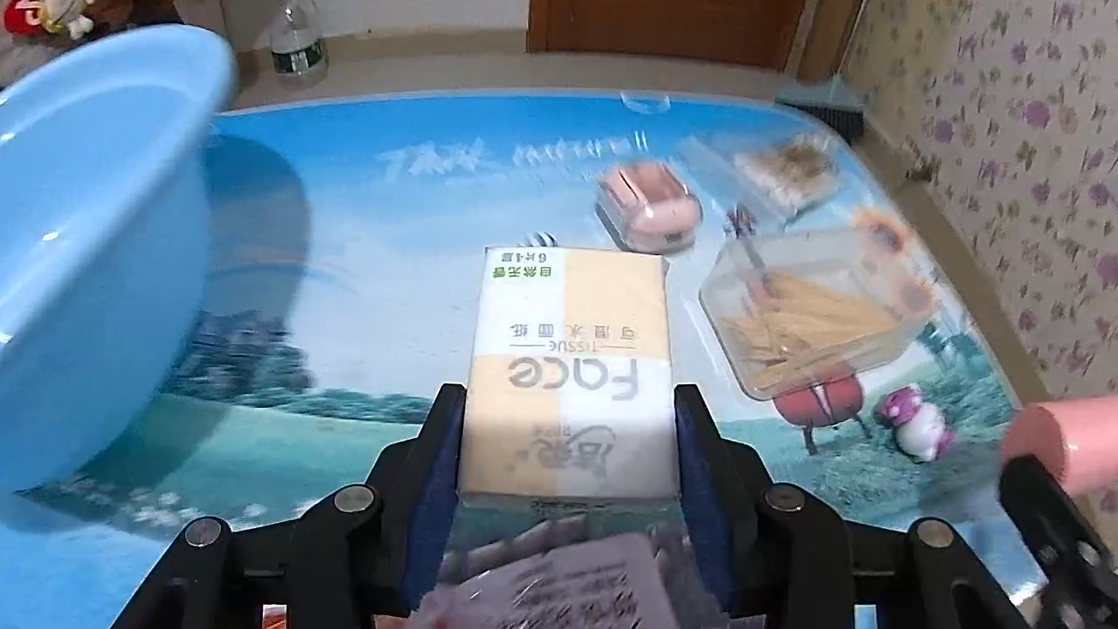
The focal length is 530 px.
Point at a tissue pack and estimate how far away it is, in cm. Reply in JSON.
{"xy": [571, 368], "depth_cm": 11.3}
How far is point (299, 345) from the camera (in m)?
0.19
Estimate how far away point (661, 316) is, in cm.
12.2
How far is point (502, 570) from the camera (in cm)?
13.8
